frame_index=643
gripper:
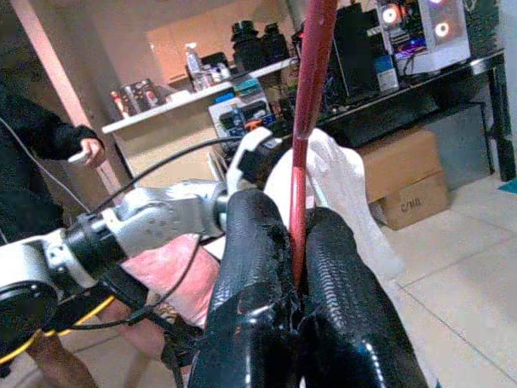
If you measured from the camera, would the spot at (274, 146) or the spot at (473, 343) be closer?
the spot at (274, 146)
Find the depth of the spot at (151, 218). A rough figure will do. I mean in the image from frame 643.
367 millimetres
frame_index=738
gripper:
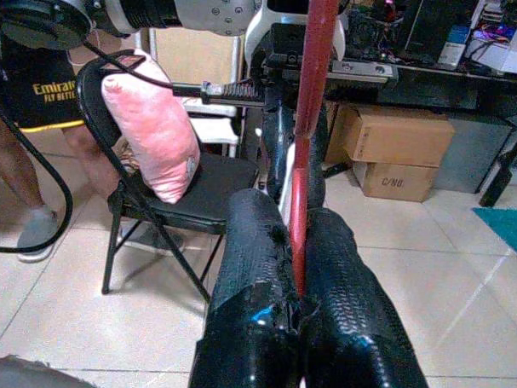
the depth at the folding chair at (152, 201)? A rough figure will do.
933 millimetres
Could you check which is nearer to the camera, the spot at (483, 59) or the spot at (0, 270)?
the spot at (0, 270)
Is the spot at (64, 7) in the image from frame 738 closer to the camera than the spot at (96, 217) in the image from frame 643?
yes
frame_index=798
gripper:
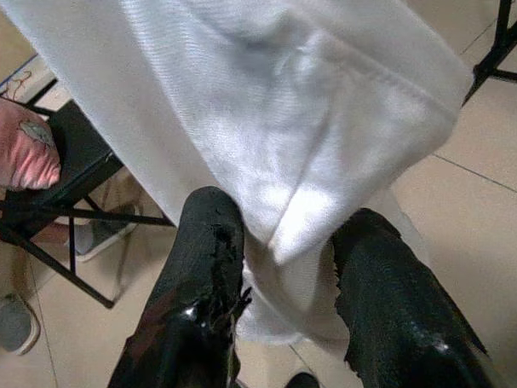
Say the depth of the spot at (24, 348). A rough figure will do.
1056 millimetres
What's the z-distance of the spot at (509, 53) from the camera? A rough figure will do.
854 millimetres
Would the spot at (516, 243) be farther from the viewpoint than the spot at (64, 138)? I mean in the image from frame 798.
no
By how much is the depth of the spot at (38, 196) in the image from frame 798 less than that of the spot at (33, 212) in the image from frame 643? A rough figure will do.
209 millimetres
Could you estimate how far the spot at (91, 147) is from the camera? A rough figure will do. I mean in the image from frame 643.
1028 millimetres
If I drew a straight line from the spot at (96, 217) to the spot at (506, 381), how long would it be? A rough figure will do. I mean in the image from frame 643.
1103 millimetres
